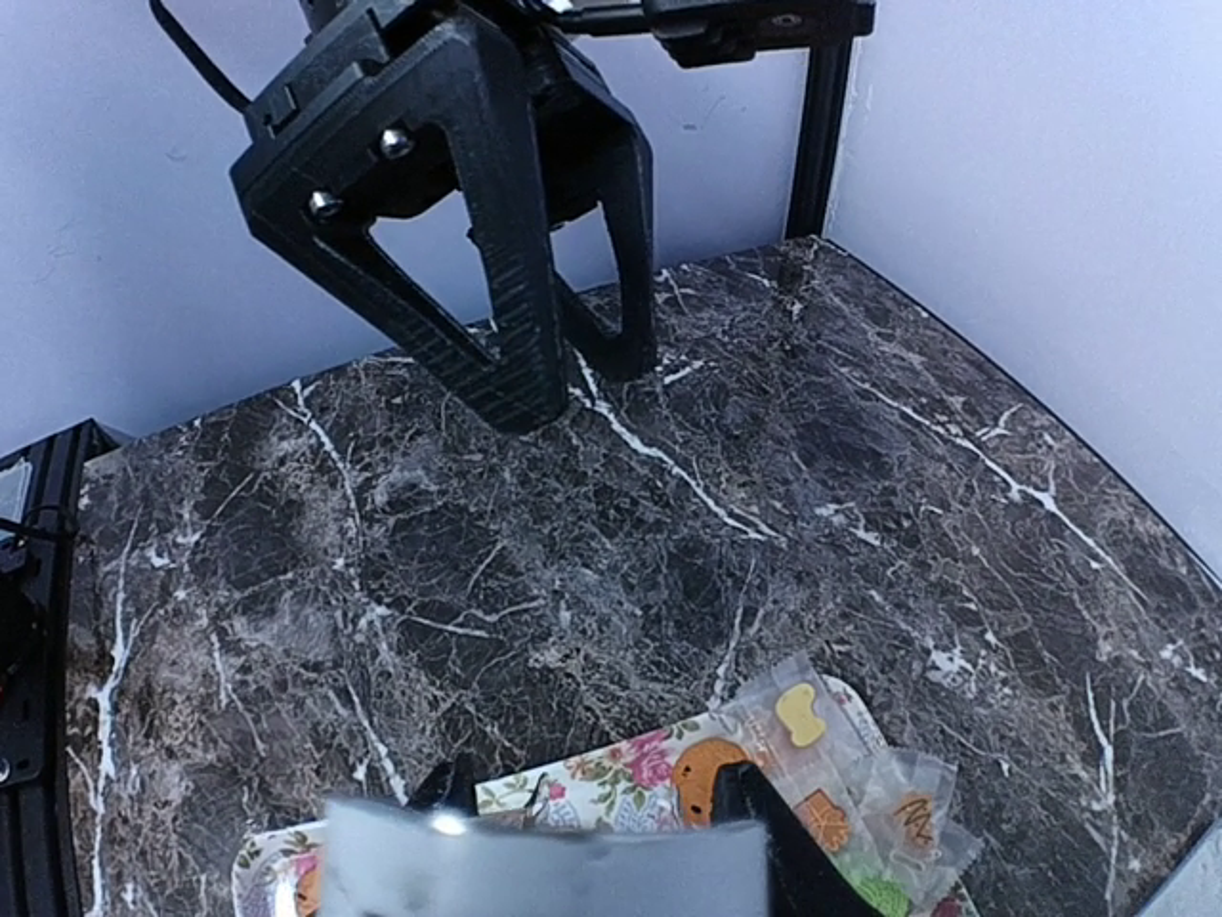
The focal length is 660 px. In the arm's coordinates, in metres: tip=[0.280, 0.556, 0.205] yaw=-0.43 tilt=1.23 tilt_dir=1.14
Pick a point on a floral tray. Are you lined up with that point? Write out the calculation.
Floral tray: at (613, 788)
Going straight down, the gripper lands at: (590, 908)
Offset right in the image ≈ 0.010 m
Offset up in the image ≈ 0.054 m
Image right, in the arm's axes = (cos(yaw), sin(yaw)) = (cos(-0.43), sin(-0.43)) = (0.909, -0.417)
Image up, in the arm's axes = (-sin(yaw), cos(yaw)) = (0.417, 0.909)
Move = offset right · image right + offset up · image up = 0.010 · (0.909, -0.417) + 0.054 · (0.417, 0.909) = (0.032, 0.045) m
Target = tip + move = (0.280, 0.556) + (0.032, 0.045) = (0.312, 0.601) m
Distance to move = √(0.032² + 0.045²) = 0.055 m
Lined up (within 0.02 m)? 0.055 ≥ 0.02, so no
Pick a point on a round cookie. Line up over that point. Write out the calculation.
Round cookie: at (694, 774)
Going straight down, the gripper lands at: (590, 908)
Offset right in the image ≈ 0.044 m
Offset up in the image ≈ 0.057 m
Image right, in the arm's axes = (cos(yaw), sin(yaw)) = (cos(-0.43), sin(-0.43)) = (0.909, -0.417)
Image up, in the arm's axes = (-sin(yaw), cos(yaw)) = (0.417, 0.909)
Move = offset right · image right + offset up · image up = 0.044 · (0.909, -0.417) + 0.057 · (0.417, 0.909) = (0.064, 0.033) m
Target = tip + move = (0.280, 0.556) + (0.064, 0.033) = (0.344, 0.589) m
Distance to move = √(0.064² + 0.033²) = 0.072 m
Lined up already (within 0.02 m)? 0.072 ≥ 0.02, so no
